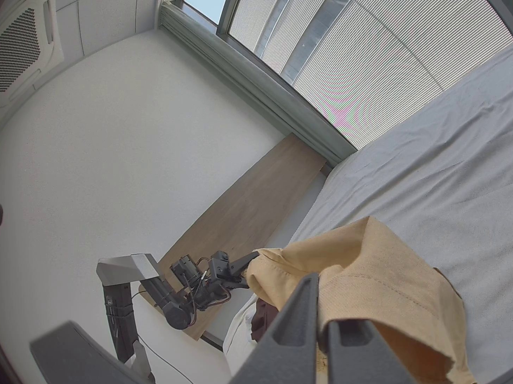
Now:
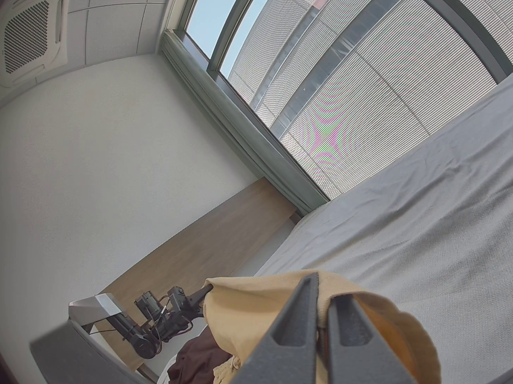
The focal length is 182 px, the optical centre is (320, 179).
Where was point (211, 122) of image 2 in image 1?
[229, 86]
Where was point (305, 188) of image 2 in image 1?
[335, 139]
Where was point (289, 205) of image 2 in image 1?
[319, 157]
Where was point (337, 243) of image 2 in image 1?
[393, 176]
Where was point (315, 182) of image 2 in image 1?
[343, 133]
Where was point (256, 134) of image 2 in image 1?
[281, 92]
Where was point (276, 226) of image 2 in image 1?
[310, 178]
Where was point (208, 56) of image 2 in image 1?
[215, 21]
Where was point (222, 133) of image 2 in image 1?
[243, 95]
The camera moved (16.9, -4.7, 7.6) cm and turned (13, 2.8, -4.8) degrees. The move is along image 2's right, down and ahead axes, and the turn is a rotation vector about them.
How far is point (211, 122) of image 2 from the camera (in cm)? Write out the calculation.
In image 1: (229, 86)
Lens distortion: too large to triangulate
Depth by eye ~ 147.9 cm
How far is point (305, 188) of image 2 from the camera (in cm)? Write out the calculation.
In image 1: (335, 139)
Lens distortion: small
With the camera's turn undone = (335, 139) rotated by (-13, -2.8, 4.8) degrees = (327, 182)
Shift in x = 327 - 305 = 22 px
Pixels from centre = 327 - 320 = 7 px
Depth = (focal length * move right - pixels from centre * move ahead) / shift = (182 * 16.9 - 7 * 7.6) / 22 = (3075.8 - 53.2) / 22 = 3022.6 / 22 = 137.4 cm
